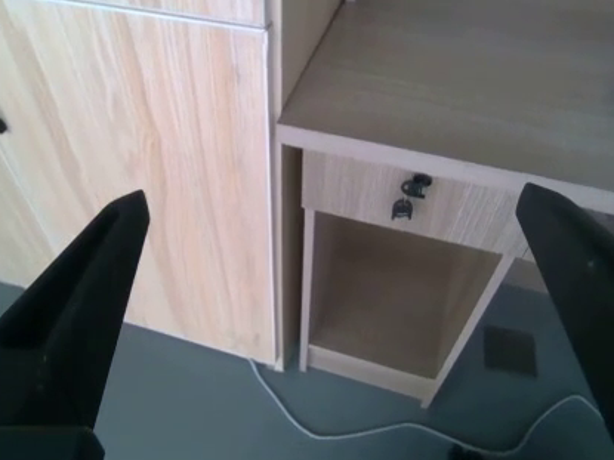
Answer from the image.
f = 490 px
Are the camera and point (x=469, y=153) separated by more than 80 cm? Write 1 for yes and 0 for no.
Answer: 0
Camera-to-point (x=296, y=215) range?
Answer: About 76.7 cm.
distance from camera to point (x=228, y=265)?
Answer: About 81.3 cm.
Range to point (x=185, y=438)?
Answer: About 103.3 cm.
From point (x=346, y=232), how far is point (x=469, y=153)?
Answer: About 68.1 cm.
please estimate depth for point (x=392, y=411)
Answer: About 108.2 cm.
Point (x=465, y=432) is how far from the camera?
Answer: About 106.0 cm.
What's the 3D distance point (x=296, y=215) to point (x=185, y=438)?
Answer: About 59.8 cm.
